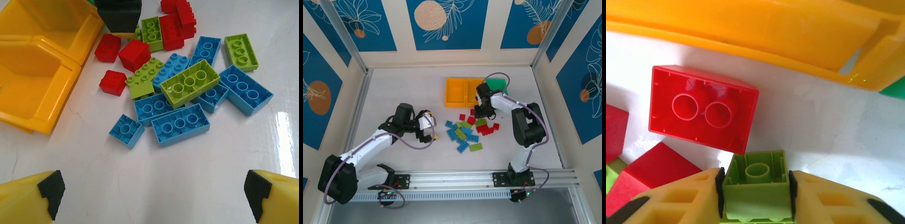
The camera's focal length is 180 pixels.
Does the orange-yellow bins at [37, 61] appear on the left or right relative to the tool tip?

Going by the photo, left.

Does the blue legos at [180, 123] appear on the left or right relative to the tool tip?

Going by the photo, right.

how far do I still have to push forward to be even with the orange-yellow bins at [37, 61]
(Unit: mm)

It's 232 mm.

